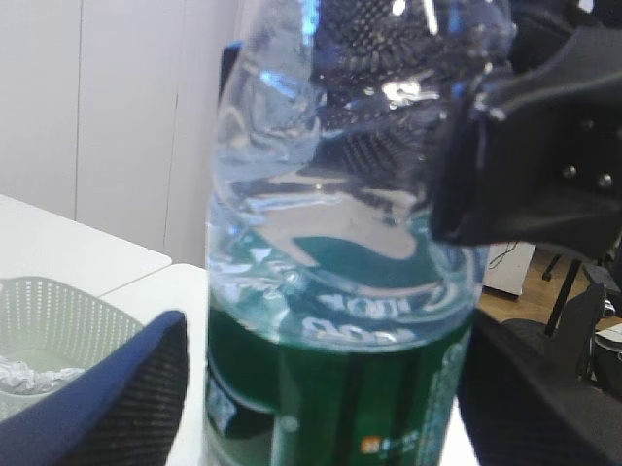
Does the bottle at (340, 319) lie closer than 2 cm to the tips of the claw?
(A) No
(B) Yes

A

